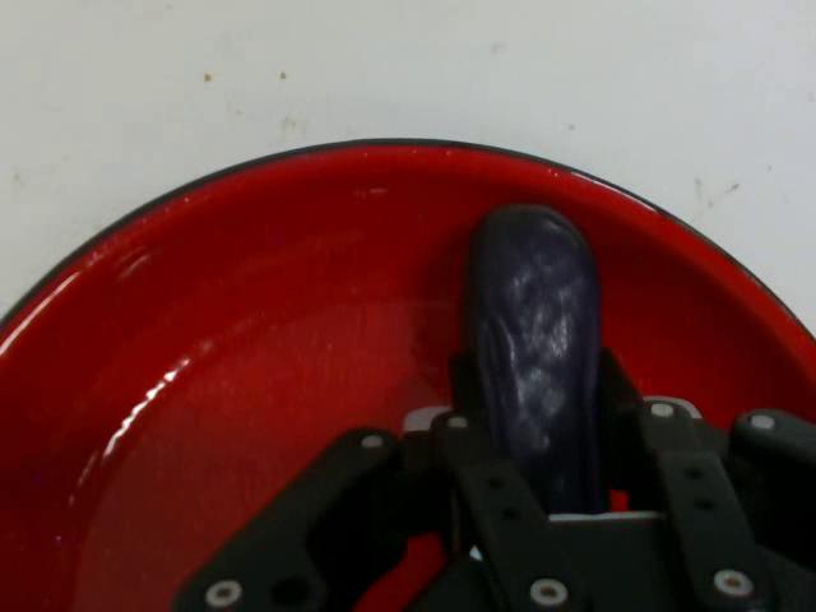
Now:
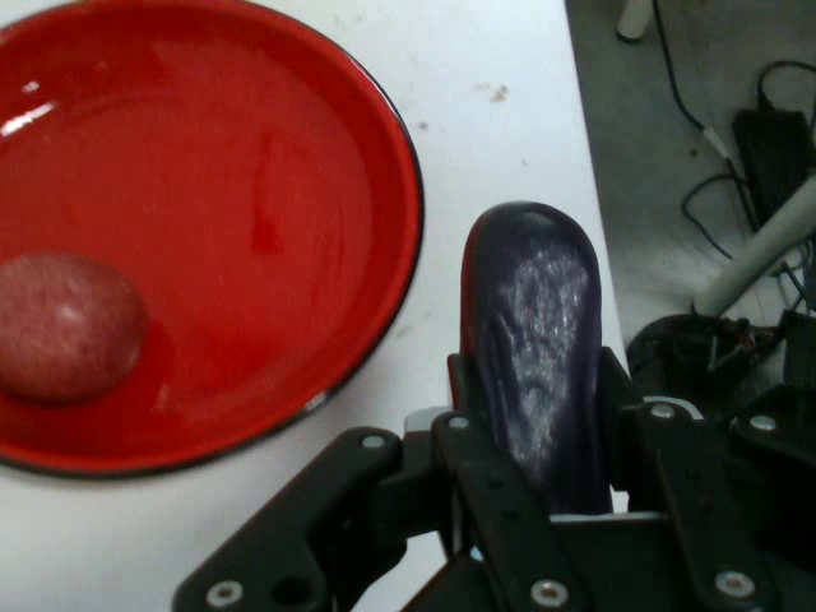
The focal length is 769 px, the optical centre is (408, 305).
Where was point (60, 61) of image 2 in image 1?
[251, 263]
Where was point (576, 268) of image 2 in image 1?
moved
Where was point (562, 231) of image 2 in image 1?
moved
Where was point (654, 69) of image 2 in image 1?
out of view
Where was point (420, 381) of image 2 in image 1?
out of view
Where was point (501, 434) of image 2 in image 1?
moved
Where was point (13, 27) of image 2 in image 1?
[179, 211]
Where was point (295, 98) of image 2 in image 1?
[647, 359]
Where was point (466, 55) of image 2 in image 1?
out of view
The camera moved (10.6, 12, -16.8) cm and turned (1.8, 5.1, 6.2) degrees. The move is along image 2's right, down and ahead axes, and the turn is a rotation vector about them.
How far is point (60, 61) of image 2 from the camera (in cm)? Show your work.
Match in image 1: (251, 263)
Lens distortion: small
Without the rotation = (251, 263) rotated by (-1.8, -5.1, -6.2) degrees = (176, 308)
Shift in y = 308 − 61 = 247 px
Pixels from centre = 308 − 305 = 3 px
Depth = (focal length × move down − pixels from centre × move ahead) / shift = (769 × 12 − 3 × (-16.8)) / 247 = (9228 − (-50.4)) / 247 = 9278.4 / 247 = 37.6 cm
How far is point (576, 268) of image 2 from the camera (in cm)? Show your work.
Match in image 1: it moved, so can't triangulate
Estimated depth ≈ 18.9 cm
